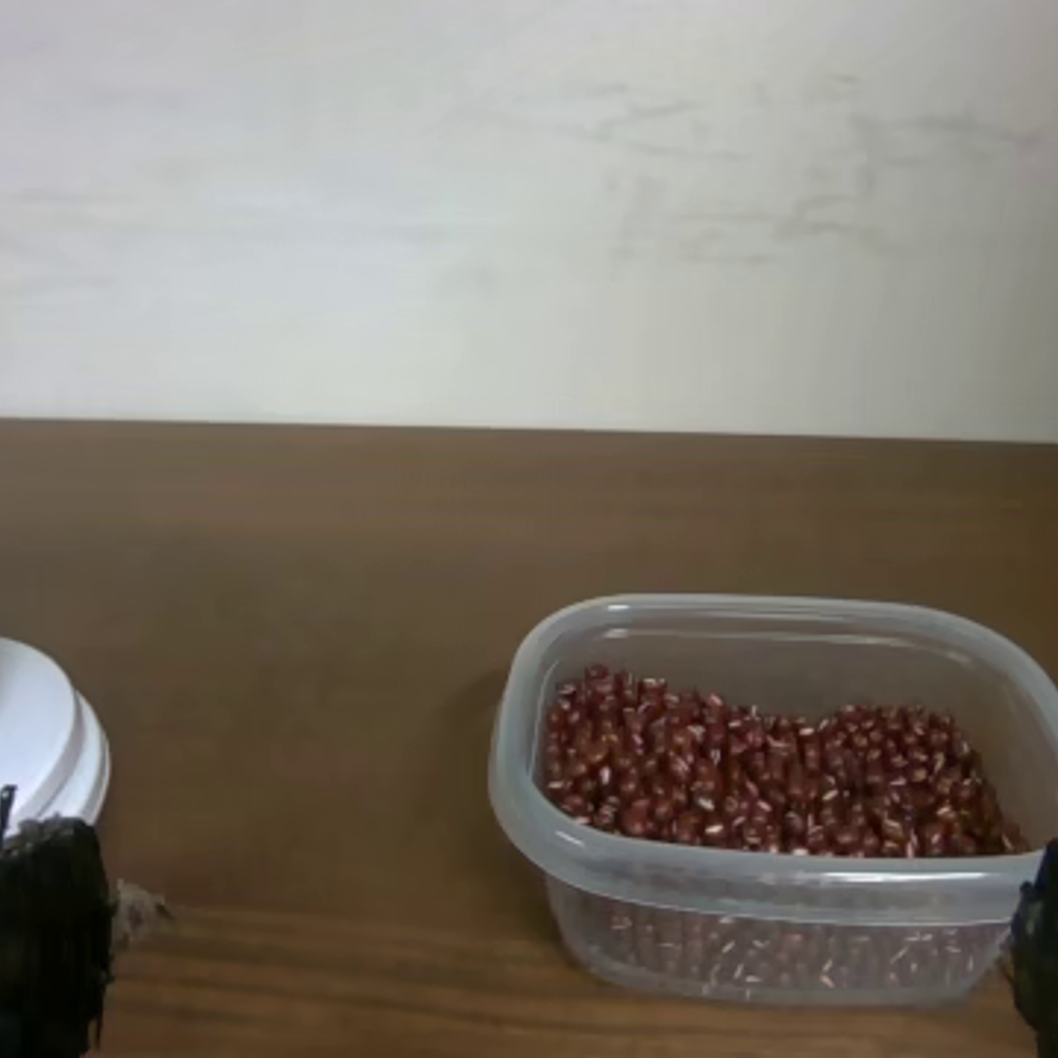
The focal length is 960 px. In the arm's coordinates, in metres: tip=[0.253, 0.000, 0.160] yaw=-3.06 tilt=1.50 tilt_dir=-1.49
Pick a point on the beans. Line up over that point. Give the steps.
Beans: at (777, 780)
Where the gripper would land: below the picture
Error right in the picture ≈ 0.057 m
Error up in the picture ≈ 0.146 m
Picture right, in the arm's axes = (cos(yaw), sin(yaw)) = (cos(-3.06), sin(-3.06)) = (-0.997, -0.082)
Picture up, in the arm's axes = (-sin(yaw), cos(yaw)) = (0.082, -0.997)
Move = error right × picture right + error up × picture up = 0.057 × (-0.997, -0.082) + 0.146 × (0.082, -0.997) = (-0.045, -0.150) m
Target = tip + move = (0.253, 0.000) + (-0.045, -0.150) = (0.208, -0.150) m
Length of the move = √((-0.045)² + (-0.150)²) = 0.157 m
Lined up before moving (within 0.02 m)? 0.157 ≥ 0.02, so no
